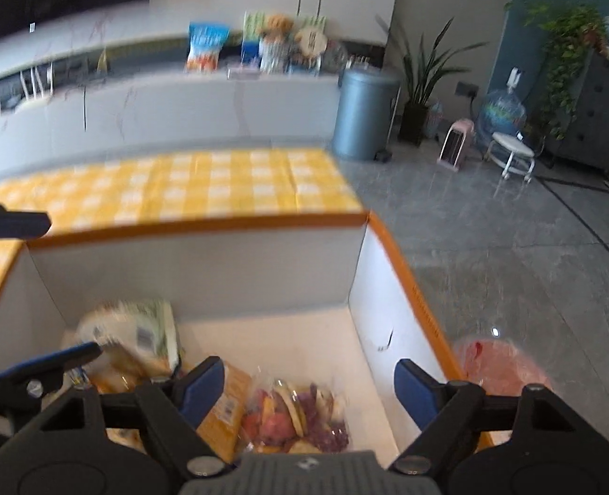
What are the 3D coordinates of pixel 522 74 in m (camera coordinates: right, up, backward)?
(1.317, 1.105, -1.683)

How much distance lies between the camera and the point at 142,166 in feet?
1.73

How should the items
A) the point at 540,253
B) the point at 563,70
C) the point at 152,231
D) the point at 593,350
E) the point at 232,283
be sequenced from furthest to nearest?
the point at 563,70 → the point at 540,253 → the point at 593,350 → the point at 232,283 → the point at 152,231

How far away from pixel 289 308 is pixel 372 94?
1250 mm

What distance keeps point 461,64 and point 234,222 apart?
2029mm

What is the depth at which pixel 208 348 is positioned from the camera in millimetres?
291

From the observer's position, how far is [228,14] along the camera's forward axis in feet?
4.43

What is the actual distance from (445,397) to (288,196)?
419 millimetres

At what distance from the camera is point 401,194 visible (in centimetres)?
134.4

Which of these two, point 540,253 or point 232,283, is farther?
point 540,253

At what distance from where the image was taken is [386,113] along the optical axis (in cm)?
140.4

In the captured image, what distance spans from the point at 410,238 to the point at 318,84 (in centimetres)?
81.4

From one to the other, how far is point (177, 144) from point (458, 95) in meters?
1.60

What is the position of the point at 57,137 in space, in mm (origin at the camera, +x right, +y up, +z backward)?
(-1122, 530, -1267)

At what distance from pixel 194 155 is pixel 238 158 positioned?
7.6 centimetres

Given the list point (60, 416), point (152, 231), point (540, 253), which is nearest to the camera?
point (60, 416)

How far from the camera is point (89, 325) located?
0.22 m

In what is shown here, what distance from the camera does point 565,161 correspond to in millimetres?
2013

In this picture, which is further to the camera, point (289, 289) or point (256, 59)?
point (256, 59)

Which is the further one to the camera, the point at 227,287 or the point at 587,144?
the point at 587,144

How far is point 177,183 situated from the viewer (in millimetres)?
492

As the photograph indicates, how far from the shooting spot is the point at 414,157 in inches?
64.12

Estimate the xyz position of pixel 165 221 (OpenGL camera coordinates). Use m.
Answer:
(-0.100, 0.020, -0.242)
